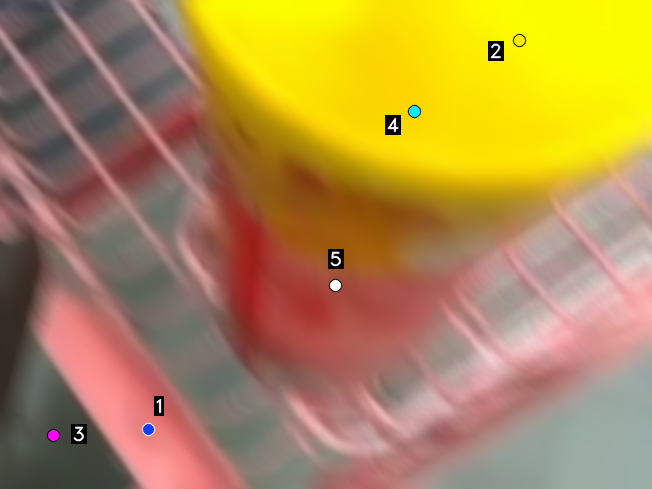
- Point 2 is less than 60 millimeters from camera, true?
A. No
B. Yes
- A. No
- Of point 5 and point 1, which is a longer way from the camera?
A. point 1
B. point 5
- A. point 1
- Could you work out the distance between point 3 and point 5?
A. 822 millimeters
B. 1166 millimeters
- A. 822 millimeters
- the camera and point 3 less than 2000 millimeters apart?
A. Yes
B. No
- A. Yes
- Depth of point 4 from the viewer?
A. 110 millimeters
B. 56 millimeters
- A. 110 millimeters
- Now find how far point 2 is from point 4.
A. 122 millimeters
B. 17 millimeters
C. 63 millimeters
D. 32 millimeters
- B. 17 millimeters
